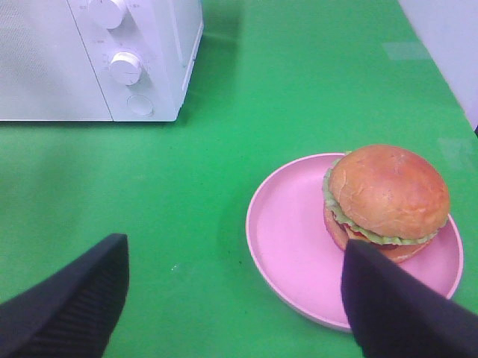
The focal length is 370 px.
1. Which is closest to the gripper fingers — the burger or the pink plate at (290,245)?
That would be the burger.
